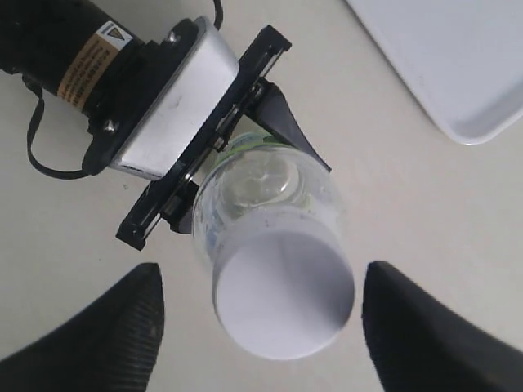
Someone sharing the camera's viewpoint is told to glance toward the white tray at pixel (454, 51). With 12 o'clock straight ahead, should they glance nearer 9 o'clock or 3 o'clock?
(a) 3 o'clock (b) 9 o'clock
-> a
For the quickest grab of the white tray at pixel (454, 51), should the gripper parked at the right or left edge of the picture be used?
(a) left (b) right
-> b
